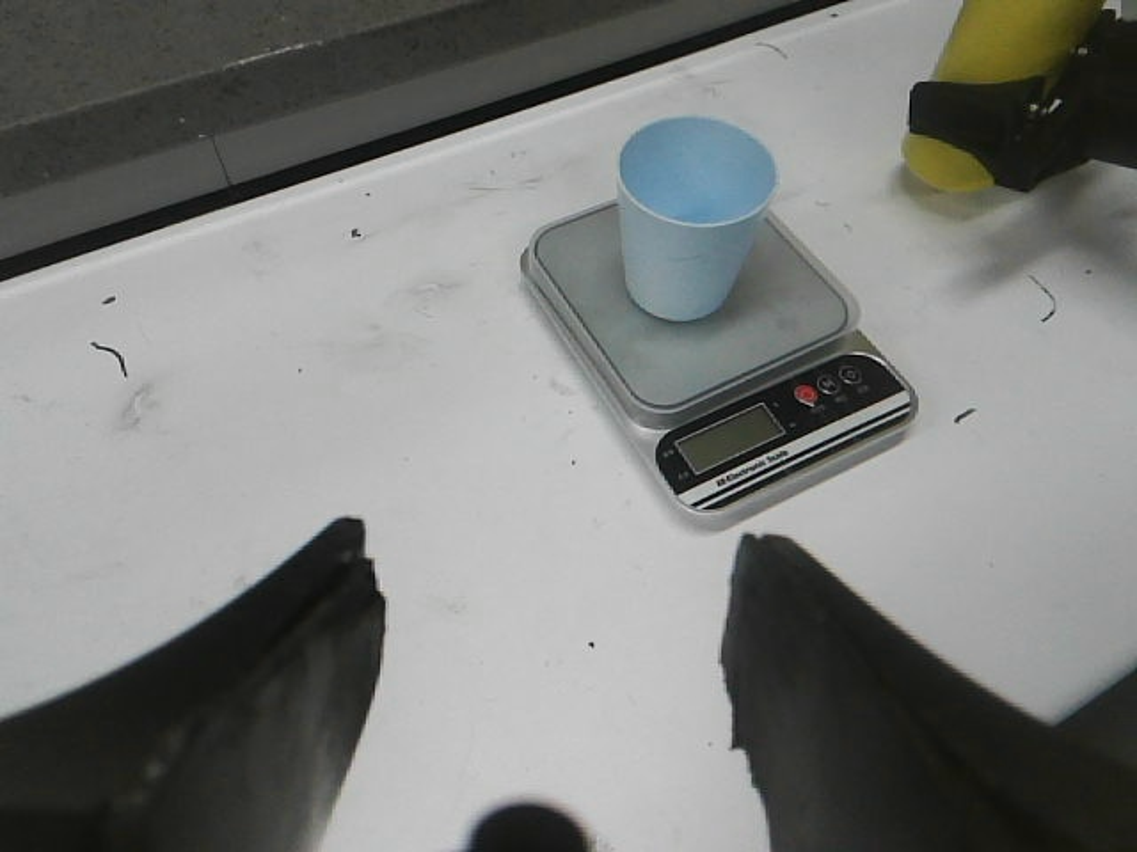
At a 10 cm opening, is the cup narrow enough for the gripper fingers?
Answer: Yep.
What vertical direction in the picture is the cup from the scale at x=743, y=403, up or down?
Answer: Up.
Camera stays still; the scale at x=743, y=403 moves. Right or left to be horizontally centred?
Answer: Left.
